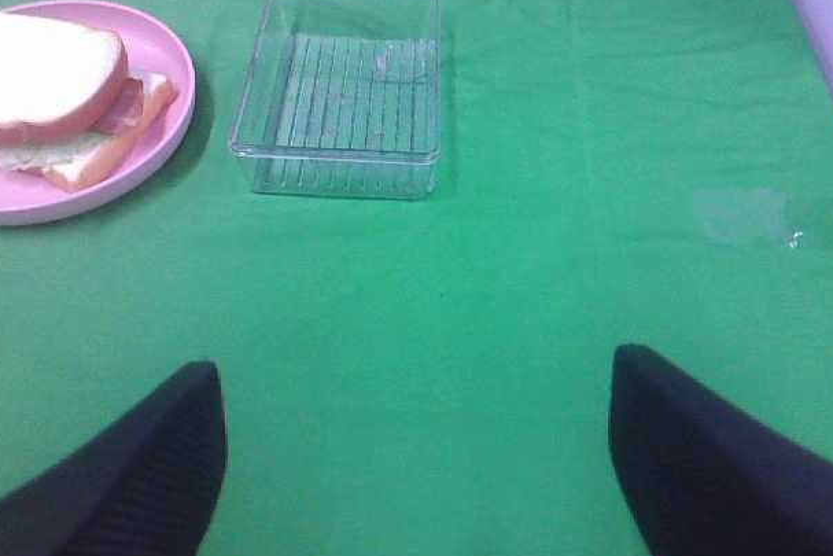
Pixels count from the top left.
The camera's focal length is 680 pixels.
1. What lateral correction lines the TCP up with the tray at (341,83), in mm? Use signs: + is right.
-43
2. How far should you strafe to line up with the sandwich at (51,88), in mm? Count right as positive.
-219
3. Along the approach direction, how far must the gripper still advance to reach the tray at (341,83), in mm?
432
